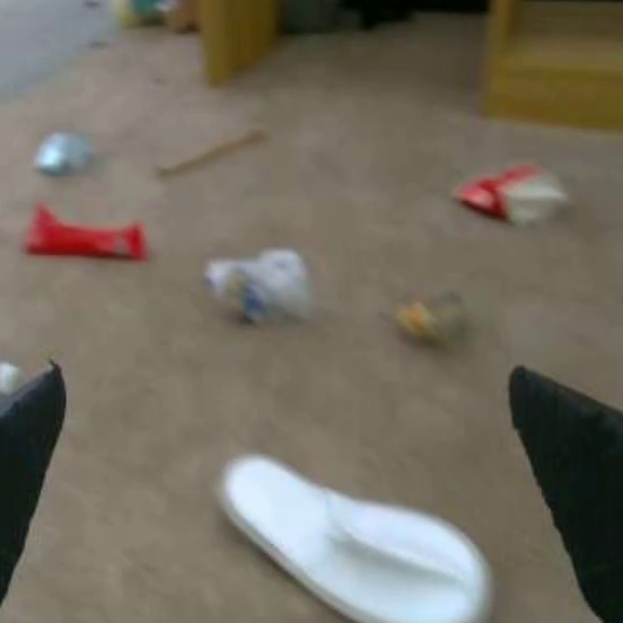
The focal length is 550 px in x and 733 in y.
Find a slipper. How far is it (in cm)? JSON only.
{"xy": [396, 569], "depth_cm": 49.9}
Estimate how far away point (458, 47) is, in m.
1.434
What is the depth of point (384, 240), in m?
0.889
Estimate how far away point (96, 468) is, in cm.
64.6
